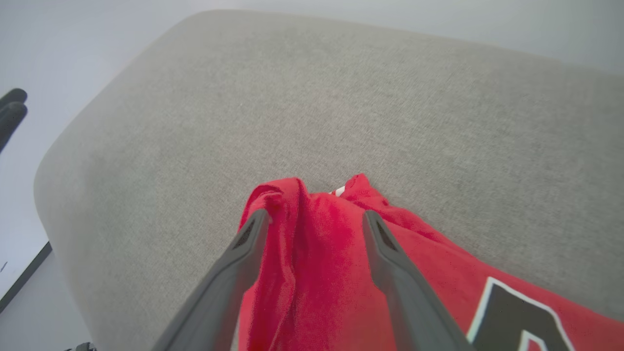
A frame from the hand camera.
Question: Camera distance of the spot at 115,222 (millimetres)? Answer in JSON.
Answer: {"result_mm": 273}

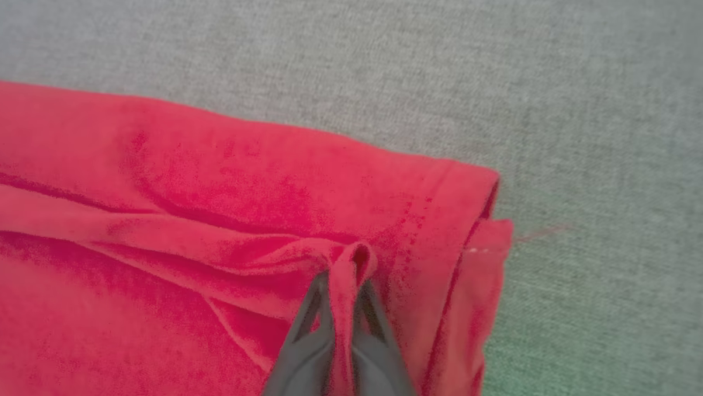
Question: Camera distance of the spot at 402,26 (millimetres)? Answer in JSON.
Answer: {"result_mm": 157}

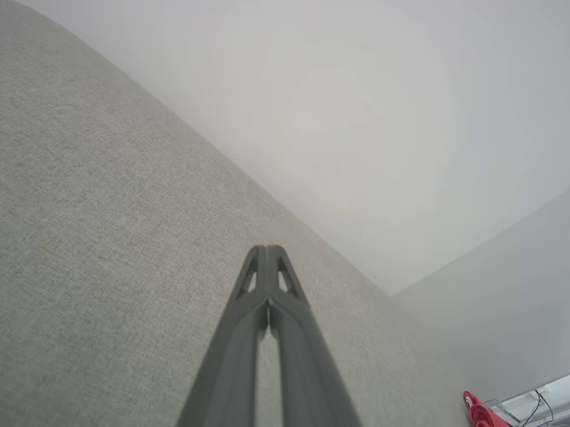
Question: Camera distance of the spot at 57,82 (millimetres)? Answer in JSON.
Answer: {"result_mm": 297}

